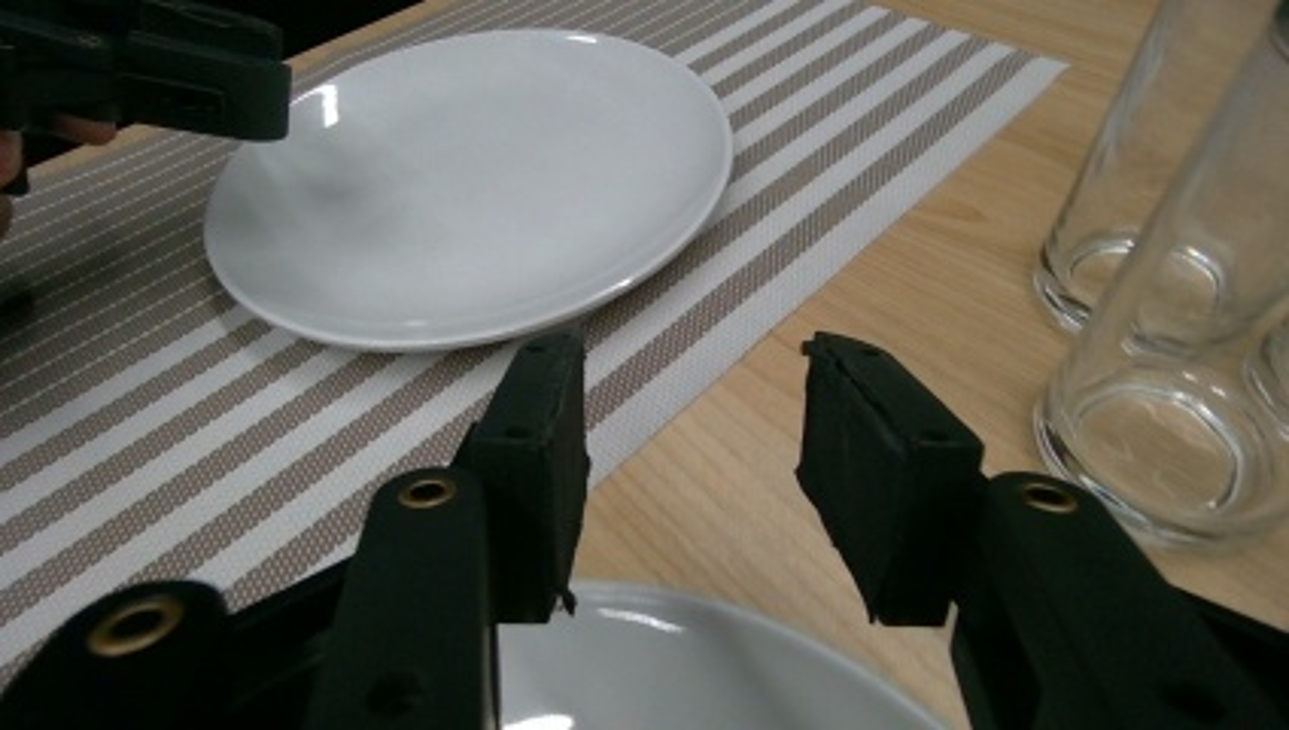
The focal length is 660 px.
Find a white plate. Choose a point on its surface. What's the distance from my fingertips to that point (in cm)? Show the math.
Where the fingertips would meet: pixel (695, 403), depth ≈ 11.2 cm
White plate: pixel (472, 168), depth ≈ 27.2 cm
Ahead = object depth − fingertip depth = 27.2 − 11.2 = 16.0 cm
Right of the fingertips ≈ -7.9 cm
Down from the fingertips ≈ -8.7 cm
Straight-line distance = √(ahead² + right² + down²) = √(16.0² + (-7.9)² + (-8.7)²) = 19.9 cm
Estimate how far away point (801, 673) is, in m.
0.128
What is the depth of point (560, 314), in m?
0.198
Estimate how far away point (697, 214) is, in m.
0.223
